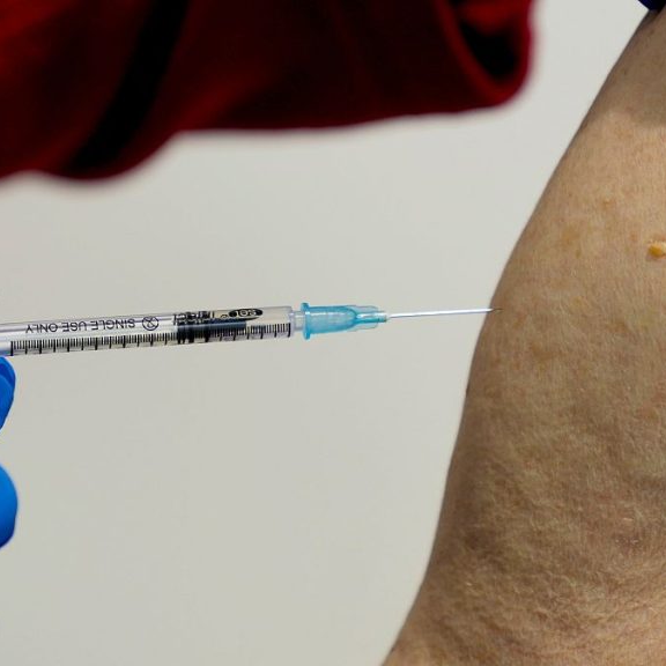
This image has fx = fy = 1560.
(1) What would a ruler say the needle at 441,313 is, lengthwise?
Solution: Approximately 2.2 cm.
